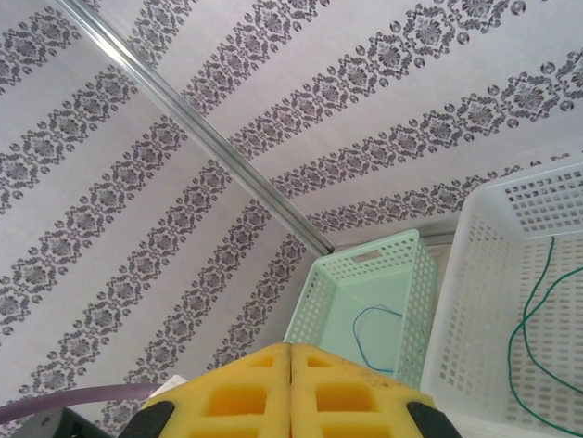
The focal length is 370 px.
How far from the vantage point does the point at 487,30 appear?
0.411 m

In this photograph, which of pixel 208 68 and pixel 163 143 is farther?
pixel 163 143

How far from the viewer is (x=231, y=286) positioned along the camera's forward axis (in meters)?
0.819

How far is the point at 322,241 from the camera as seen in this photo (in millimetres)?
955

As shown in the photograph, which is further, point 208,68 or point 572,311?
point 208,68

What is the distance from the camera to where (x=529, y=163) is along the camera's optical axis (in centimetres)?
51.1

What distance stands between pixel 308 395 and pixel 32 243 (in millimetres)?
706

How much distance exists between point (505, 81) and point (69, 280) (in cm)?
73.7

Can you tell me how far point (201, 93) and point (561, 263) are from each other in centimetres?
67.8

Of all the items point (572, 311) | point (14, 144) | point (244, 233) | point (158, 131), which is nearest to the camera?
point (572, 311)

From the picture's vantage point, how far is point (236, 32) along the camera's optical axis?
582 millimetres

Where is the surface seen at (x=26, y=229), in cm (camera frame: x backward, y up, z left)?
(-61.1, -1.8, 45.1)

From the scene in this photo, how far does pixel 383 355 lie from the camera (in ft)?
1.936

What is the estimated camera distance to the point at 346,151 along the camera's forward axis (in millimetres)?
672

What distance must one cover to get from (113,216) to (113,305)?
16.8 cm

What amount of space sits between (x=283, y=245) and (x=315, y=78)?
45.0 cm

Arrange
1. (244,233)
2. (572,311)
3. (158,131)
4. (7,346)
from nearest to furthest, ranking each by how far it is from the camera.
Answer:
(572,311) → (7,346) → (158,131) → (244,233)

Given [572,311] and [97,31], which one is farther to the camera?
[97,31]

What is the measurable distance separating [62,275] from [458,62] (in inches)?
27.60

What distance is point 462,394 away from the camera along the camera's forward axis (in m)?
0.413

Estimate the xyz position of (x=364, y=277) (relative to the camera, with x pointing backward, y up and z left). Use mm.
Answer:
(-746, -120, -149)

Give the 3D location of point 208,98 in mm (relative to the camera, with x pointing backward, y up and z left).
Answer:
(-743, 244, 170)

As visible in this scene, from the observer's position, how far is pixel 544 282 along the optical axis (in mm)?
481
